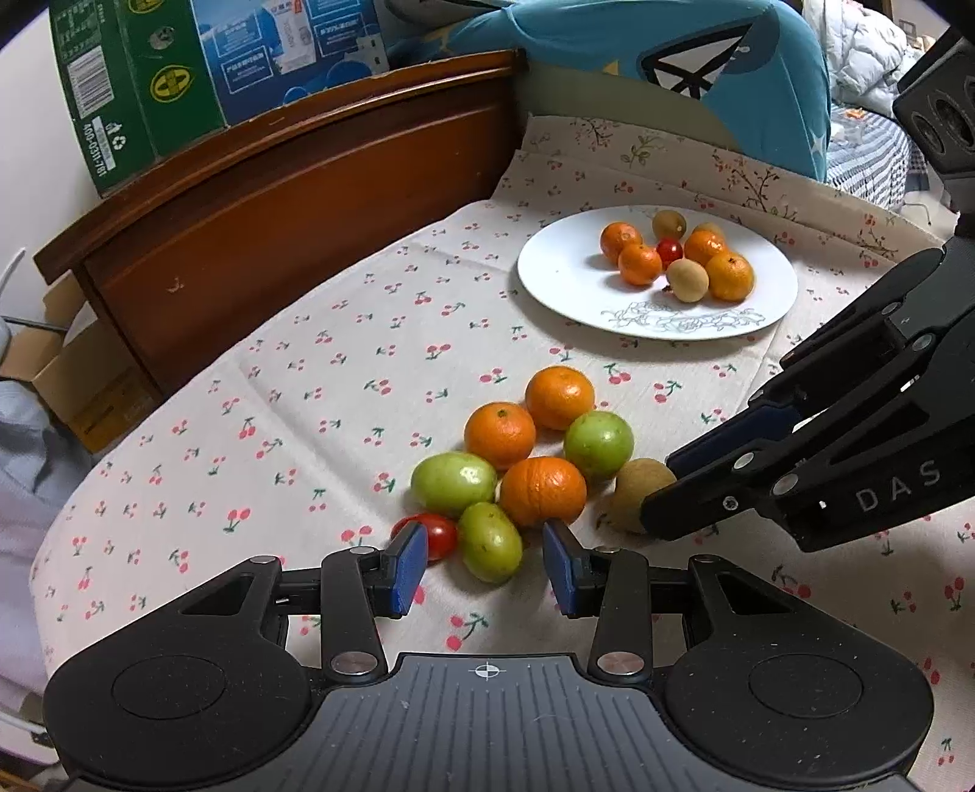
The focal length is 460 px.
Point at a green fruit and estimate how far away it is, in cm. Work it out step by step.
Position in the image: (448, 482)
Endpoints: (453, 452), (453, 516)
Span in pixels = 516 - 452 = 64 px
Actual span: about 2.6 cm
Depth = focal length * actual span / span in pixels = 460 * 2.6 / 64 = 18.7 cm
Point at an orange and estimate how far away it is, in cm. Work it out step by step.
Position in the image: (499, 432)
Endpoints: (471, 415), (531, 451)
Span in pixels = sqrt((531 - 471)^2 + (451 - 415)^2) = 70 px
Actual span: about 3.0 cm
Depth = focal length * actual span / span in pixels = 460 * 3.0 / 70 = 19.7 cm
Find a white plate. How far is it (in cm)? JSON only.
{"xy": [563, 270], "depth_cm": 30.7}
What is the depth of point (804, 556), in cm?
14.5
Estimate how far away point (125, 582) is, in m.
0.181
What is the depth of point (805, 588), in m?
0.135
